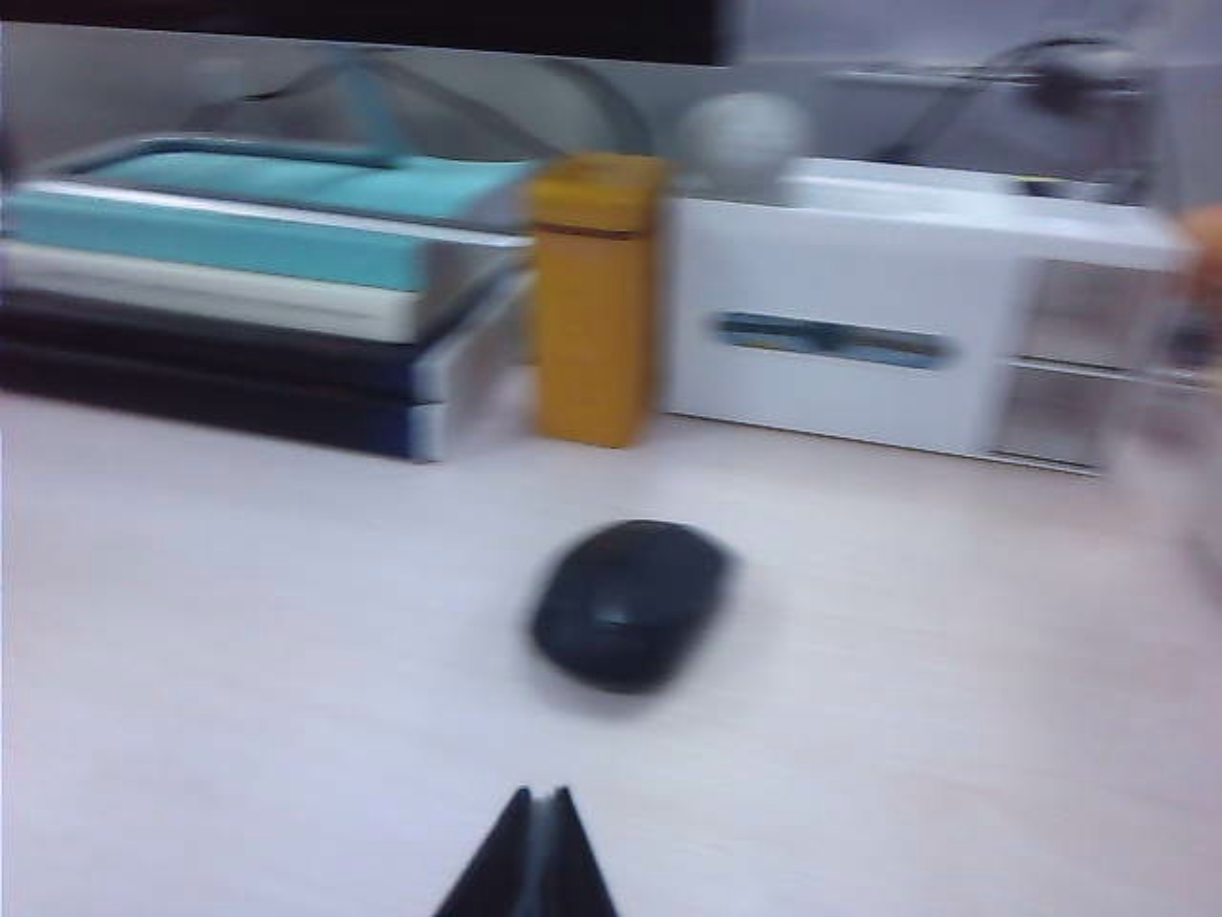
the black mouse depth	12 in
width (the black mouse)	2 in
